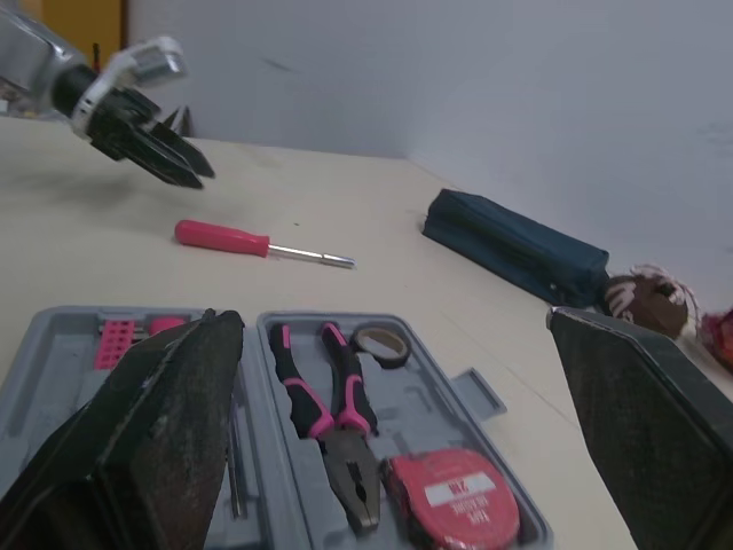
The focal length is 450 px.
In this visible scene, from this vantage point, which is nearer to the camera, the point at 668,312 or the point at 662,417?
the point at 662,417

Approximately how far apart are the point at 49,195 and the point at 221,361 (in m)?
0.417

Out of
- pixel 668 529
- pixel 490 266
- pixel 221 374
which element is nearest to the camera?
pixel 668 529

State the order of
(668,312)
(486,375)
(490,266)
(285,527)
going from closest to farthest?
(285,527), (486,375), (668,312), (490,266)

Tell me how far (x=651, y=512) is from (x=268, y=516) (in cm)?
15.9

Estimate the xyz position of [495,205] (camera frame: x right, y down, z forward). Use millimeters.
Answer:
(181, -100, 648)

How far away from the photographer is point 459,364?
1.154 feet

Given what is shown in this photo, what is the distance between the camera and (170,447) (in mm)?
62

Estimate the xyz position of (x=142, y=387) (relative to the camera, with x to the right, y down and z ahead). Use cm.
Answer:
(-3.2, 1.6, 6.3)

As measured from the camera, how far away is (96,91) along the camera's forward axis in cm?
35.7

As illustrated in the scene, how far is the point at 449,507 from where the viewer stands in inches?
7.99

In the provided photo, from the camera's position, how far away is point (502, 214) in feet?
2.017

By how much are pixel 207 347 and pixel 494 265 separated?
517 millimetres

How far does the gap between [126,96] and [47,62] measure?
58 millimetres

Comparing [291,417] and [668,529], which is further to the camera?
[291,417]

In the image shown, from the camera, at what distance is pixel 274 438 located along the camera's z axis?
220mm

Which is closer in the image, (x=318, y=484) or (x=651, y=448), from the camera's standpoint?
(x=651, y=448)

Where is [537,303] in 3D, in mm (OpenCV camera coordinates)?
(192, 32, 511)

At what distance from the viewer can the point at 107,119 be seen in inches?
14.30

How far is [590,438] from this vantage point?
0.272 ft

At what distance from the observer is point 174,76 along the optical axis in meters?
0.374

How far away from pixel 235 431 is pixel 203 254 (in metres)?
0.207

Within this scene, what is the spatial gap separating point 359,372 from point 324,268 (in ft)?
0.561
